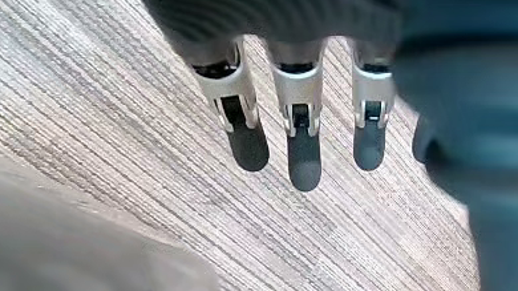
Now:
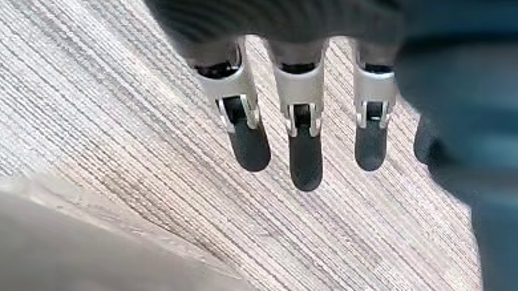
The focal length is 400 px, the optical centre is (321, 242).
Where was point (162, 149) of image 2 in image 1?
[78, 104]
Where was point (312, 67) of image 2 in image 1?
on the gripper
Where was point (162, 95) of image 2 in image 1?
[74, 40]
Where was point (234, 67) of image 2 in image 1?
on the gripper
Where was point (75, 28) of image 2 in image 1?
out of view
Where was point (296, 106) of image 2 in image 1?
on the gripper
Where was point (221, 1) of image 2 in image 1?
on the gripper
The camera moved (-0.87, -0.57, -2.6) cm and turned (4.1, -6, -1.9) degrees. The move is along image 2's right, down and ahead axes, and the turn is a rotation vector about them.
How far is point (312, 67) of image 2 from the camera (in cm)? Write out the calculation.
Same point in image 1: it moves with the camera, so can't triangulate
Depth ≈ 12.1 cm
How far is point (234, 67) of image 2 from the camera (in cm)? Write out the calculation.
Same point in image 1: it moves with the camera, so can't triangulate
Depth ≈ 11.8 cm
